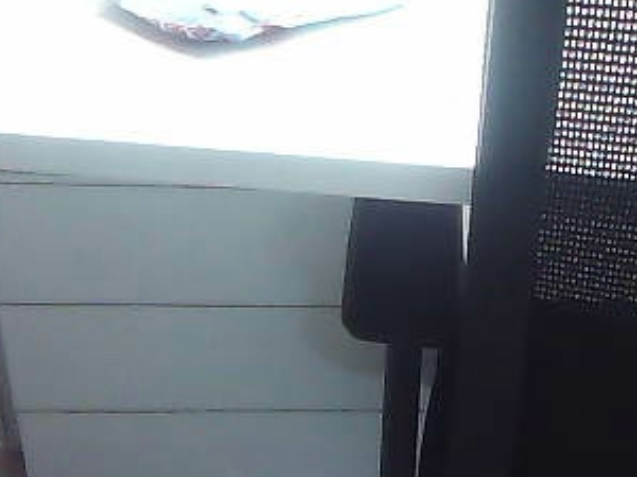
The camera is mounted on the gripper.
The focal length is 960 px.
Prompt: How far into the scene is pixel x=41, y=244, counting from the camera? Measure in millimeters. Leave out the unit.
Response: 943

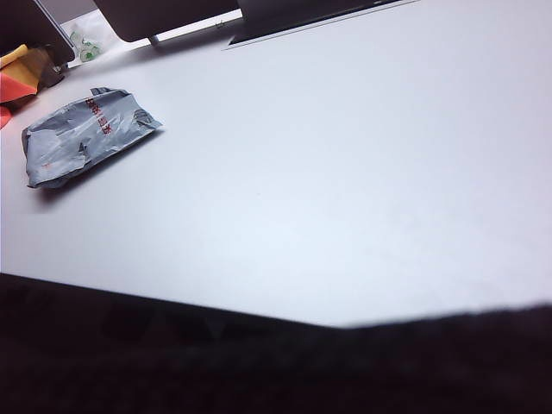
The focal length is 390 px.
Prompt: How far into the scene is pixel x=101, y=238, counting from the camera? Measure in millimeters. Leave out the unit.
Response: 501

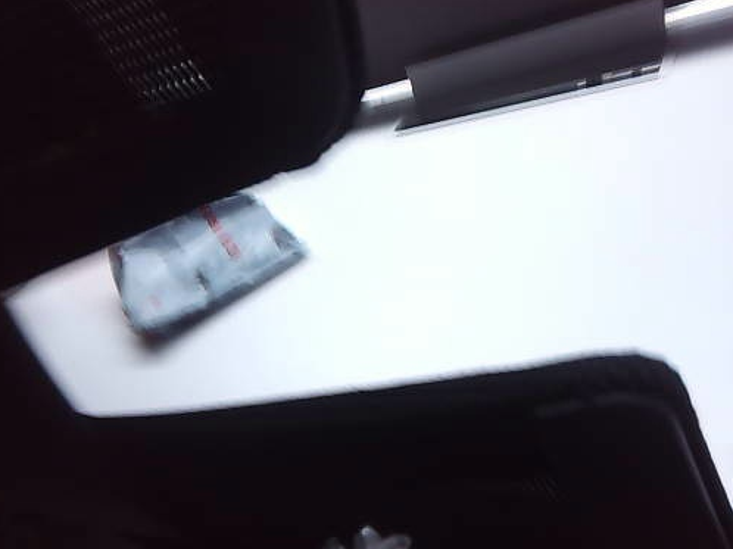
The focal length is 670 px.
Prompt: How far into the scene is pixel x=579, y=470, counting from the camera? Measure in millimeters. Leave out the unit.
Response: 175

